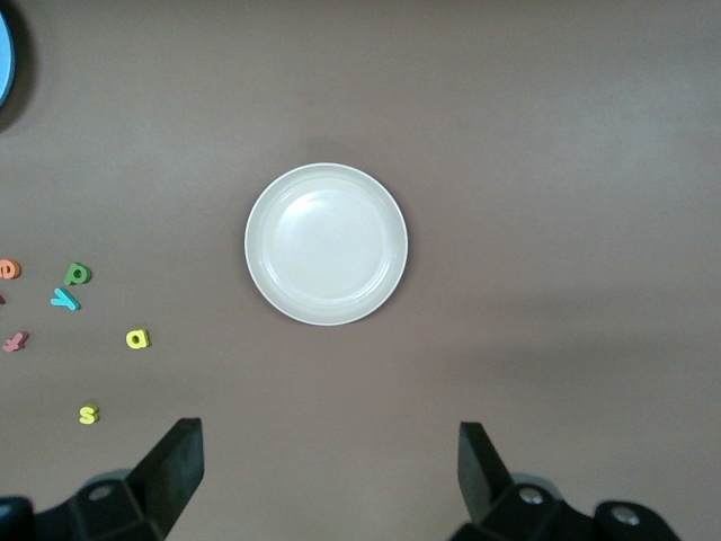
The beige plate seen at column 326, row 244 lies roughly 0.403 metres from the fingertips.
